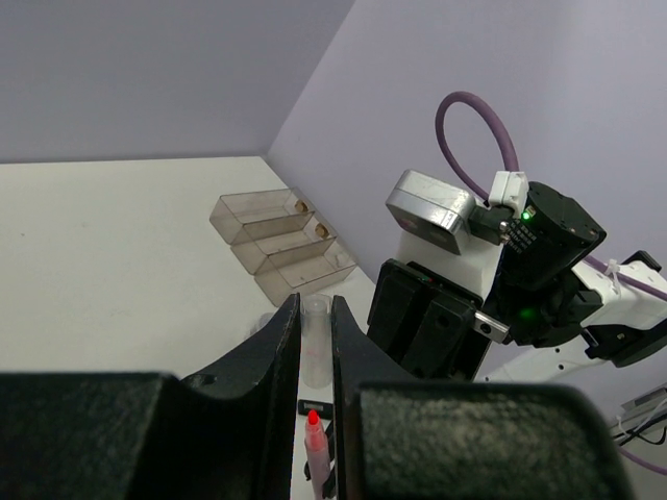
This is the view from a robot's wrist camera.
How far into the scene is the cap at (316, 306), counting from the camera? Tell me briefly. Maybe 14.4 cm.
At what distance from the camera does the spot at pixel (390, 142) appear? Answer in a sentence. That's 91.0 cm.
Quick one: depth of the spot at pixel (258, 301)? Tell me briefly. Looks like 73.3 cm.
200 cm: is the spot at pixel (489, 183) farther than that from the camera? no
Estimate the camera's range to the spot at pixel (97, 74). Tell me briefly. Roughly 62.6 cm from the viewpoint.
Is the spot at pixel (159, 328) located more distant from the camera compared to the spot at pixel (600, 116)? no
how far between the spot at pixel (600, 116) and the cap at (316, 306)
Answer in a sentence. It's about 77.0 cm.
